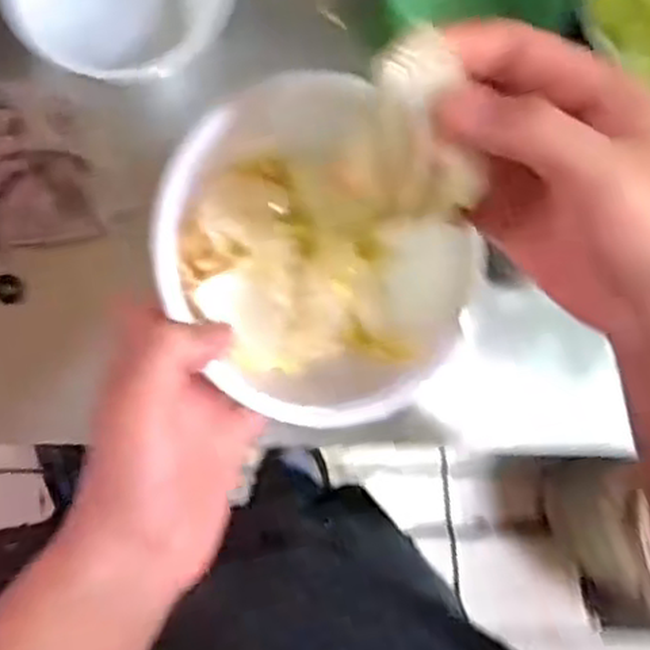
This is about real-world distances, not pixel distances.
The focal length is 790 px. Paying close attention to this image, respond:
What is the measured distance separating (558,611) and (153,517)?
4.608ft

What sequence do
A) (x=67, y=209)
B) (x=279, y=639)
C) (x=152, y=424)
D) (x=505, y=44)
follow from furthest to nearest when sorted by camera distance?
(x=67, y=209)
(x=279, y=639)
(x=152, y=424)
(x=505, y=44)

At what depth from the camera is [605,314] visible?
1.097ft

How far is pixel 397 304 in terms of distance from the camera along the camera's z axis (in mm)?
439

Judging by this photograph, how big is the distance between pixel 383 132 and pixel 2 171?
1.221 feet

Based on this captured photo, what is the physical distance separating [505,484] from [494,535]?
102 mm

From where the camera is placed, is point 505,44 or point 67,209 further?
point 67,209

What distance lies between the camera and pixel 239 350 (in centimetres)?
40.9

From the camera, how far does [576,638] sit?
1589mm

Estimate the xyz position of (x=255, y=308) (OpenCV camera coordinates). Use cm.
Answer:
(-3.8, -1.0, 41.0)

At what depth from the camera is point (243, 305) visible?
1.335 ft

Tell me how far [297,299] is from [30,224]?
0.278 metres

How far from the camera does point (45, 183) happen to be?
0.573m

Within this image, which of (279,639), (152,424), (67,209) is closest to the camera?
(152,424)

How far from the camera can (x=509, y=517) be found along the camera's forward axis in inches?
63.57

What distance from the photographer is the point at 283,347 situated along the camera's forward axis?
421 millimetres

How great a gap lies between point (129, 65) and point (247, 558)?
387 millimetres

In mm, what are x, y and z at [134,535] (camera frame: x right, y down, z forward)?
(-83, 88, 339)

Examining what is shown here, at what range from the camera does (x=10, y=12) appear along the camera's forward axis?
1.731 feet

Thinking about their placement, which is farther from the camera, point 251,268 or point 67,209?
point 67,209

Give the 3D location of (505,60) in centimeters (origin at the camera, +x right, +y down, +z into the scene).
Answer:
(6.6, -10.1, 30.4)

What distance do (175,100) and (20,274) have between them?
19.0 centimetres
